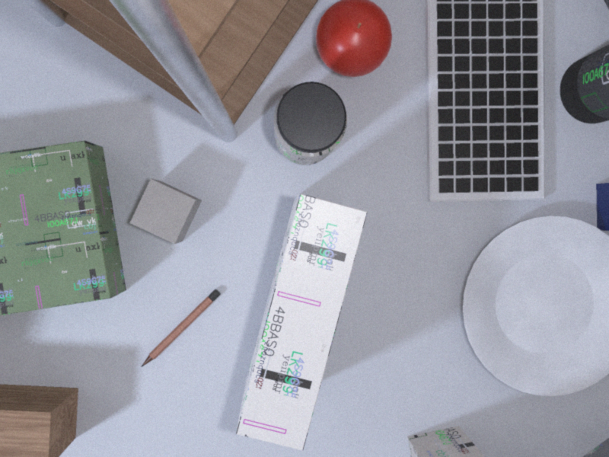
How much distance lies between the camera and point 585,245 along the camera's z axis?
0.67m

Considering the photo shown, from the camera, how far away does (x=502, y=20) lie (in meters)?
0.66

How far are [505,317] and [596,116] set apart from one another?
9.48 inches

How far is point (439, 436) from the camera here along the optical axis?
66.2 cm

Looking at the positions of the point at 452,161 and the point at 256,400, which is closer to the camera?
the point at 256,400

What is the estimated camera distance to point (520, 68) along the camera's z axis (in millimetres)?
655

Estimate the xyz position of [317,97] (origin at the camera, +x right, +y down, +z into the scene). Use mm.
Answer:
(12, -117, 535)

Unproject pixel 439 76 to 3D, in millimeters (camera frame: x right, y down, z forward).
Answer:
(148, -166, 651)

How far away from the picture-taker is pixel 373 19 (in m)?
0.59

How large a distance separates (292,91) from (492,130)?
0.25 m

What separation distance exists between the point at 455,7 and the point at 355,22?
13.4 cm

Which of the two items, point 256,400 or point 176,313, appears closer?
point 256,400

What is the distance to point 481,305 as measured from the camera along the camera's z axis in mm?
666

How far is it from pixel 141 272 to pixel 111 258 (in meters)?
0.05

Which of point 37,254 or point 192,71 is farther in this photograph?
point 37,254

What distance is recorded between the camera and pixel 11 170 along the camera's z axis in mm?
590

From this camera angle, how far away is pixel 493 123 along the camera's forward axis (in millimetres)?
657
